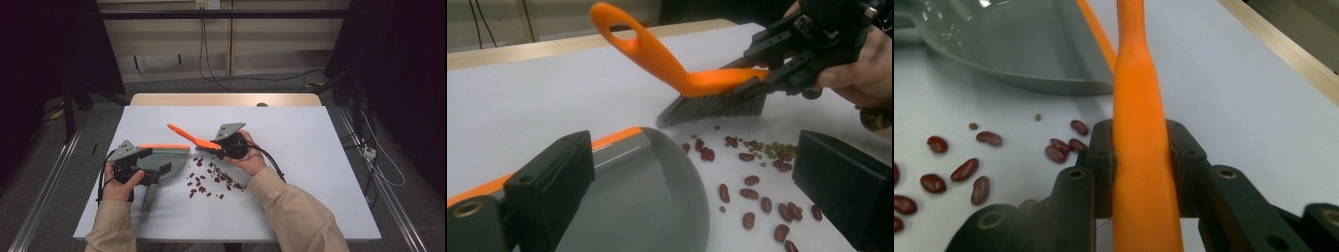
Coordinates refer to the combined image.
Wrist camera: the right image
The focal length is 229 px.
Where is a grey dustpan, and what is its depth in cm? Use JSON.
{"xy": [1014, 47], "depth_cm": 20.7}
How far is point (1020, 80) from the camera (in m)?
0.160
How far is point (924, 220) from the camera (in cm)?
11.9
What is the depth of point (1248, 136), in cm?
18.7
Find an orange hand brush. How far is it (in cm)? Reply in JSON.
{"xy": [1138, 79], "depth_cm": 9.1}
